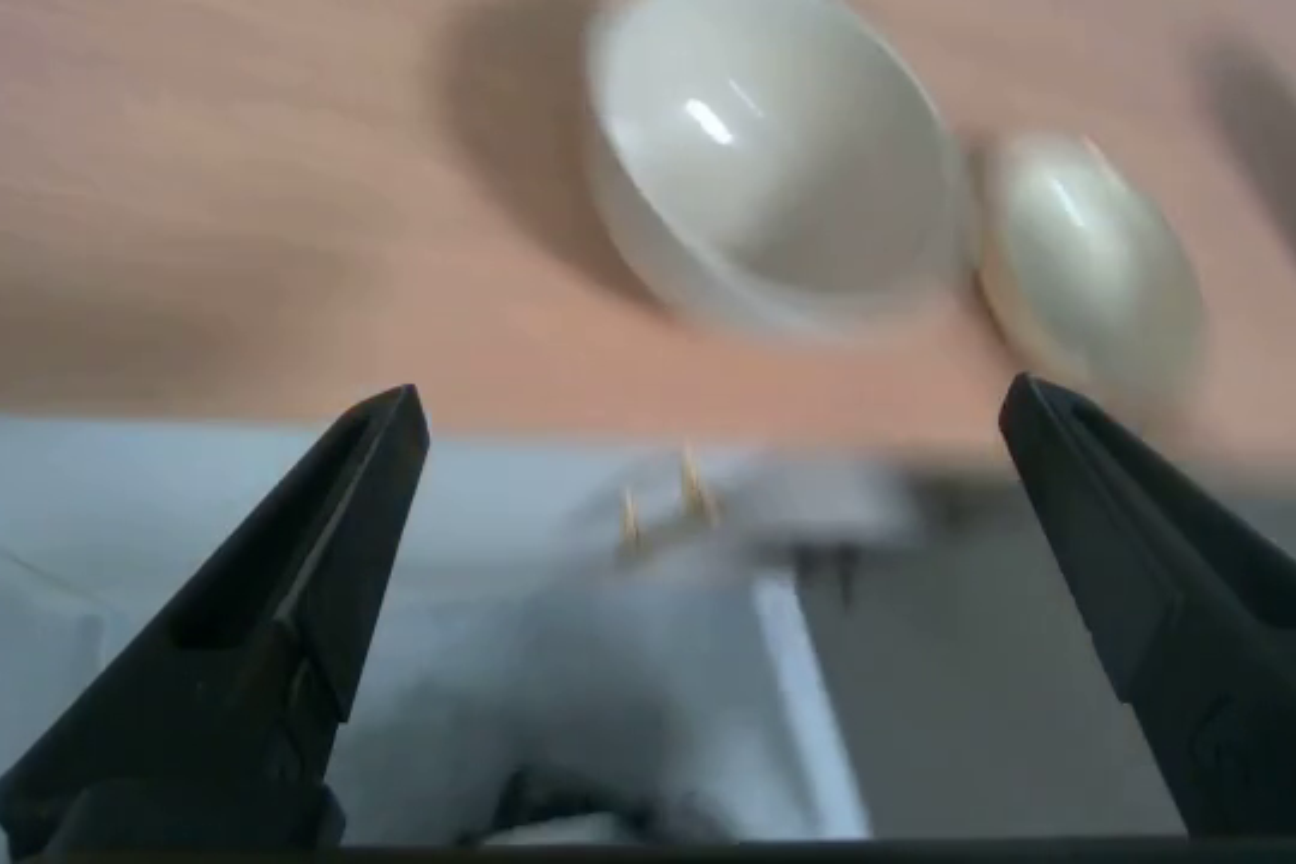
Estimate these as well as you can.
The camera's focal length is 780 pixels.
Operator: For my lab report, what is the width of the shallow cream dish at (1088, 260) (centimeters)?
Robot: 13.3 centimeters
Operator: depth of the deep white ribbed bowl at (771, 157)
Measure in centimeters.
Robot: 30.6 centimeters
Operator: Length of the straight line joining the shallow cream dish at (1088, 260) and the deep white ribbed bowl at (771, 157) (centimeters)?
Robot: 17.4 centimeters
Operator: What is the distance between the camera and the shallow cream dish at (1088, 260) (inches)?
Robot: 14.5 inches
